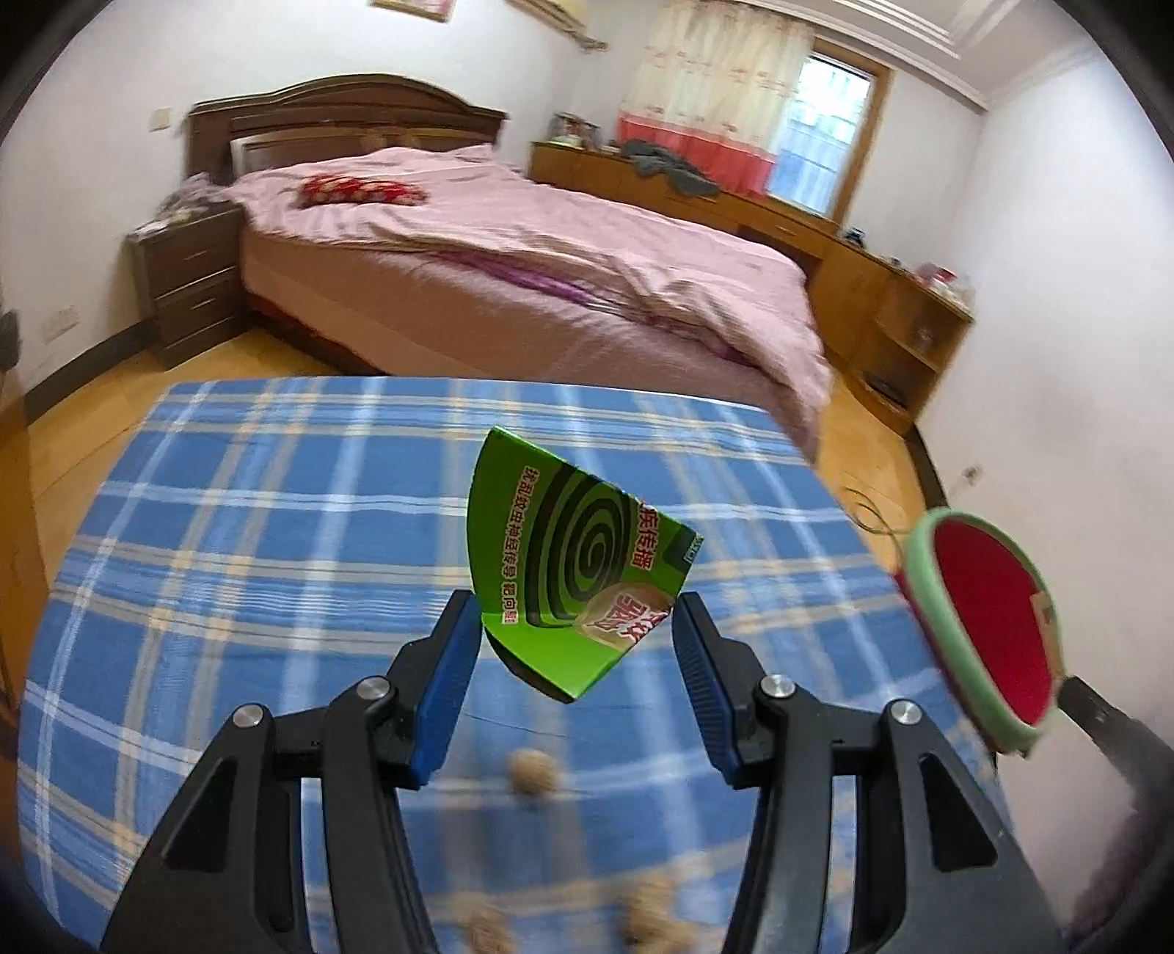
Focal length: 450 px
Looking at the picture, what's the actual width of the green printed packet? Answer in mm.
roughly 58 millimetres
